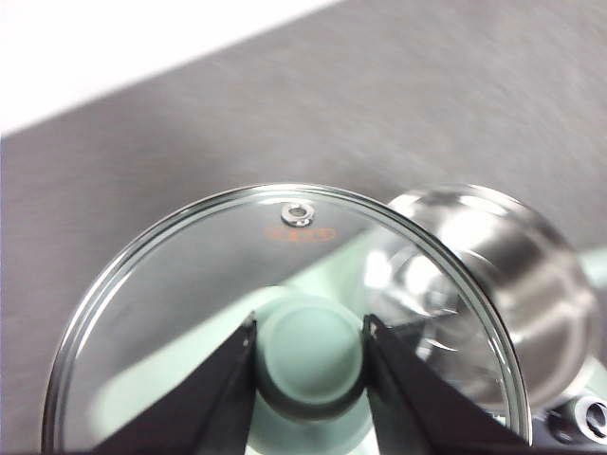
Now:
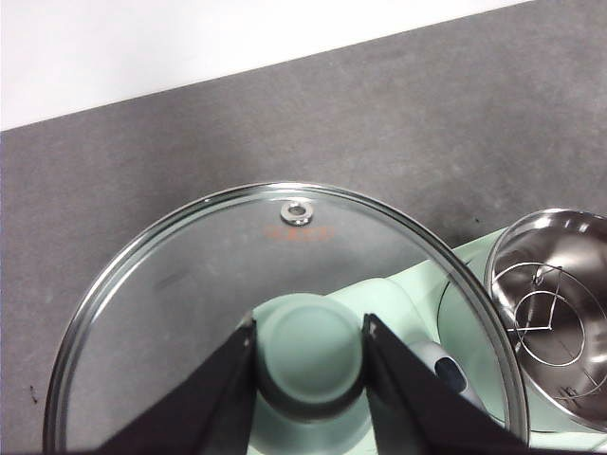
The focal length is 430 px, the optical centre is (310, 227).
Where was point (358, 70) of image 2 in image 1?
[249, 68]
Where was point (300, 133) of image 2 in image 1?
[192, 143]
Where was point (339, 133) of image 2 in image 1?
[234, 137]
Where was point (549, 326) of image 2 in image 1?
[454, 310]
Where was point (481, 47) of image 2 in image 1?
[375, 25]
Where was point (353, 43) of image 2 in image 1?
[241, 40]
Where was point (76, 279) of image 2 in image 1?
out of view
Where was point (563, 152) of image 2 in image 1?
[468, 120]
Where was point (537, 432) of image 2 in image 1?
hidden
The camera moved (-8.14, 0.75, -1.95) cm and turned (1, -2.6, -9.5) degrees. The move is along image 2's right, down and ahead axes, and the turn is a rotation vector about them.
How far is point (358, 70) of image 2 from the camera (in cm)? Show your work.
In image 1: (249, 68)
Lens distortion: small
Corrected for the turn = (249, 68) rotated by (-1, 2.6, 9.5) degrees = (295, 71)
Disparity in x = 295 - 358 = -63 px
Pixels from centre = 295 - 310 = -15 px
Depth = (focal length * move right - pixels from centre * move ahead) / disparity = (430 * (-8.14) - (-15) * (-1.95)) / (-63) = (-3500.2 - 29.25) / (-63) = -3529.45 / (-63) = 56.0 cm
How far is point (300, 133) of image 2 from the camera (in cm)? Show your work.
In image 1: (192, 143)
Lens distortion: small
Corrected for the turn = (192, 143) rotated by (-1, 2.6, 9.5) degrees = (228, 135)
Disparity in x = 228 - 300 = -72 px
Pixels from centre = 228 - 310 = -82 px
Depth = (focal length * move right - pixels from centre * move ahead) / disparity = (430 * (-8.14) - (-82) * (-1.95)) / (-72) = (-3500.2 - 159.9) / (-72) = -3660.1 / (-72) = 50.8 cm
